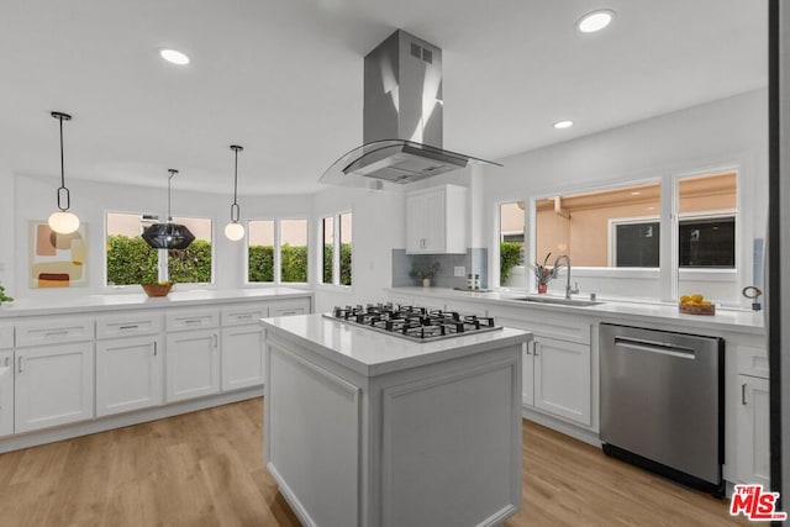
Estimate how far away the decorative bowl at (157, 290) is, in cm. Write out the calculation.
Edges: (142, 287), (172, 287)
Physical size ≈ 28.4 cm
Size in pixels = 172 - 142 = 30 px
Focal length ≈ 370 px
Depth = focal length × physical size / size in pixels = 370 × 28.4 / 30 = 350.3 cm
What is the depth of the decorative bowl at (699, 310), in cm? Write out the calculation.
Edges: (678, 309), (715, 309)
Physical size ≈ 24.1 cm
Size in pixels = 715 - 678 = 37 px
Depth = focal length × physical size / size in pixels = 370 × 24.1 / 37 = 241.0 cm
